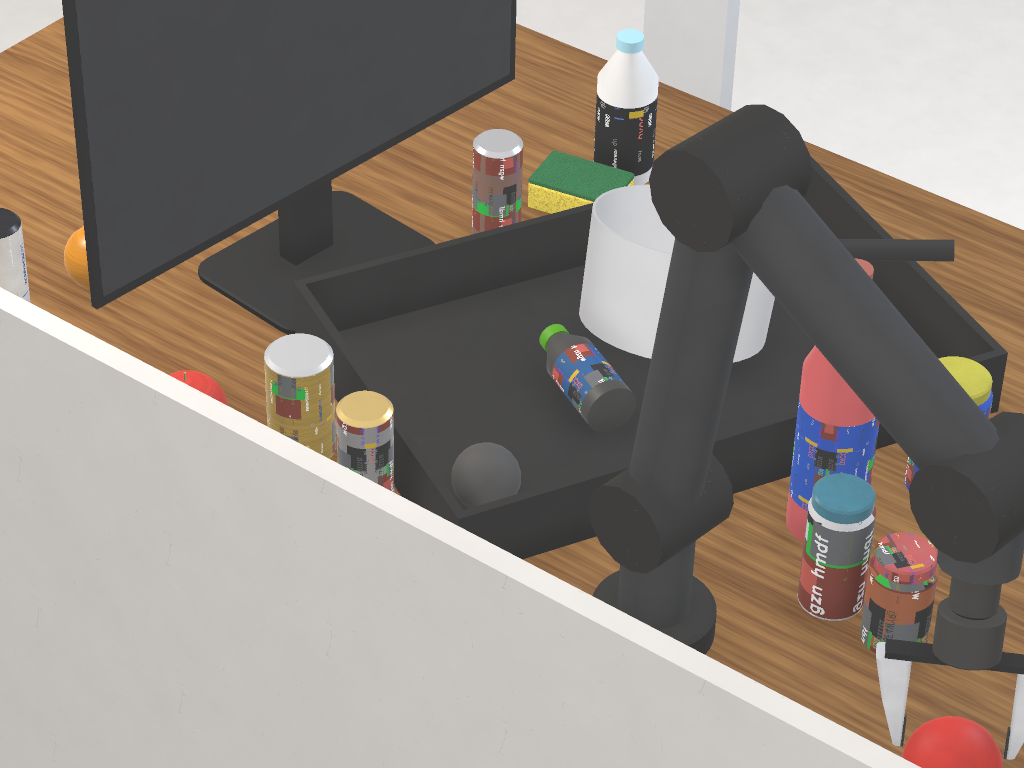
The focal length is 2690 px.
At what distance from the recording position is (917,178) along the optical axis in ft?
14.746

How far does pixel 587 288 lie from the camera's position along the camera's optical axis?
8.936 ft

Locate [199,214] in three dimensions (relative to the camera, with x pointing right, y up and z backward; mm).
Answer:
(-313, 170, -2696)

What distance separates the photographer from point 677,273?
215.0 centimetres

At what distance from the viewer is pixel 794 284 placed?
2080 mm

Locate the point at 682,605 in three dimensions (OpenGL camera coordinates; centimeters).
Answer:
(15.2, -19.8, -240.0)

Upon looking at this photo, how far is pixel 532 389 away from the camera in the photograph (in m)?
2.721

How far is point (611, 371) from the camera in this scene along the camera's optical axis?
8.745 feet

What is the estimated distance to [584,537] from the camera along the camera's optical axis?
8.356 ft

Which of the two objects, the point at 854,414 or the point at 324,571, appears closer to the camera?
the point at 324,571

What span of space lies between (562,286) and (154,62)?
21.21 inches

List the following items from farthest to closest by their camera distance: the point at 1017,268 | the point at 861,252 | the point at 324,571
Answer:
the point at 1017,268 → the point at 861,252 → the point at 324,571

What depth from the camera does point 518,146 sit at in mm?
2831

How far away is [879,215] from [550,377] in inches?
18.71

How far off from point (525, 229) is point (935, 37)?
2.210 meters

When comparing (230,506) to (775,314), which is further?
(775,314)

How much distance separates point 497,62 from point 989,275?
0.583 metres
